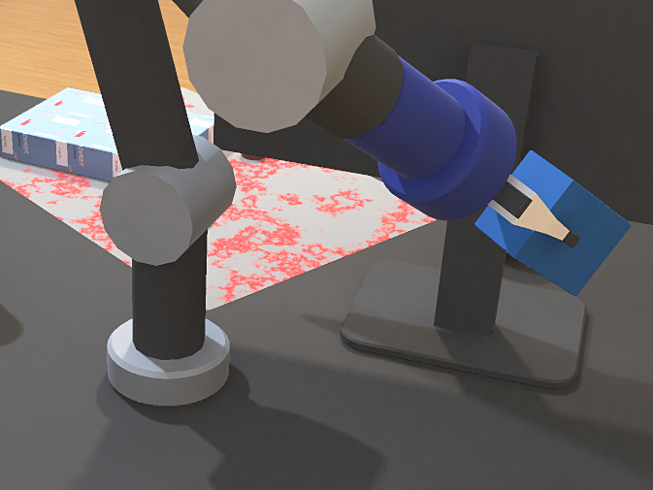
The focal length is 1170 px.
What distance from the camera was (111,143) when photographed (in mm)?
1359

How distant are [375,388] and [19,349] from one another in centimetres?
31.7

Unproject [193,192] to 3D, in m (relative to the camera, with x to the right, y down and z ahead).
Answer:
(-0.102, -0.040, 0.898)

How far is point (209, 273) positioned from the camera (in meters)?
1.18

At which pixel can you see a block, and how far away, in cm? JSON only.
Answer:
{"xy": [571, 214], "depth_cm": 81.7}

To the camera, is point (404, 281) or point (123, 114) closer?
point (123, 114)

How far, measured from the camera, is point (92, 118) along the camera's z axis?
55.95 inches

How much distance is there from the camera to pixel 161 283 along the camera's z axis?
94.0cm

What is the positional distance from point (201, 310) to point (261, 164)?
48.2 cm

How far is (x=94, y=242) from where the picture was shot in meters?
1.22

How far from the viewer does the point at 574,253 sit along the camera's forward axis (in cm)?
84.0

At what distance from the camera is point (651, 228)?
1346mm

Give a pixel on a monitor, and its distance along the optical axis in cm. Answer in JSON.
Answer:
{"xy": [570, 98], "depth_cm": 99.9}

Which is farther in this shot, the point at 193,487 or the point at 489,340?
the point at 489,340

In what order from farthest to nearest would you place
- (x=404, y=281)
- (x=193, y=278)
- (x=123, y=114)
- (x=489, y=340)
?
(x=404, y=281)
(x=489, y=340)
(x=193, y=278)
(x=123, y=114)

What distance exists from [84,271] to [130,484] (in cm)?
33.7

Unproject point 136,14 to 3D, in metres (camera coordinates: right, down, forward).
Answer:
(-0.140, -0.170, 0.857)

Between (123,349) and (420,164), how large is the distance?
0.38 metres

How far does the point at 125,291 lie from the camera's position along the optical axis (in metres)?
1.14
